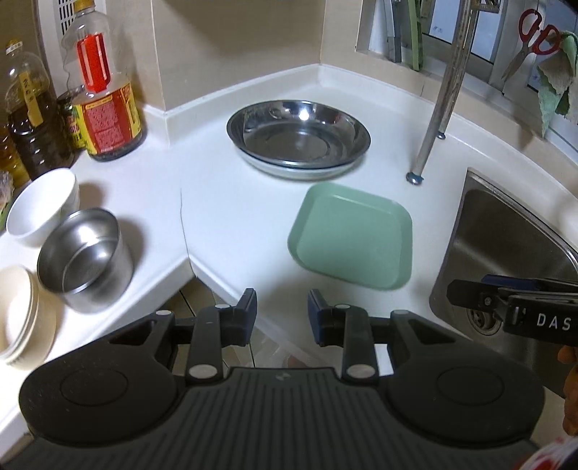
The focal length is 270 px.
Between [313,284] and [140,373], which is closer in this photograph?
[140,373]

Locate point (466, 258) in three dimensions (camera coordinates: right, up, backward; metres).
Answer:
(0.430, -0.071, -0.517)

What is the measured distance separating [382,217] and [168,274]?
0.854 ft

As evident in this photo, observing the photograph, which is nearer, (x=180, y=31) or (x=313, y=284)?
(x=313, y=284)

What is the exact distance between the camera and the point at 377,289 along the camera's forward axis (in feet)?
0.862

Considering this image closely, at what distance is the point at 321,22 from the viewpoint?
549mm

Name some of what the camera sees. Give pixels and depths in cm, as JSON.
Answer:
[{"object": "white countertop", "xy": [231, 216], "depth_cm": 32.2}]

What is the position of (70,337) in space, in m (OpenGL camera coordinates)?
(-0.220, -0.115, -0.203)

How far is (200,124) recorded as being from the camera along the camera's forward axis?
45.2 cm

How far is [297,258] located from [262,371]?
0.219m

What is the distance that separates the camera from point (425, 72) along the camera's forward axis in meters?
0.519

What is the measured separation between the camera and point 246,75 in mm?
486

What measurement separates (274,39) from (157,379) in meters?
0.615

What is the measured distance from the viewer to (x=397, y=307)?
0.830ft

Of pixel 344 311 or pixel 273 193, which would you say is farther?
pixel 273 193

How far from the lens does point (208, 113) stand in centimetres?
45.4

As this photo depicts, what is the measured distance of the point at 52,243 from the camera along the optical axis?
226 millimetres

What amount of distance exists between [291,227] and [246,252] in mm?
61
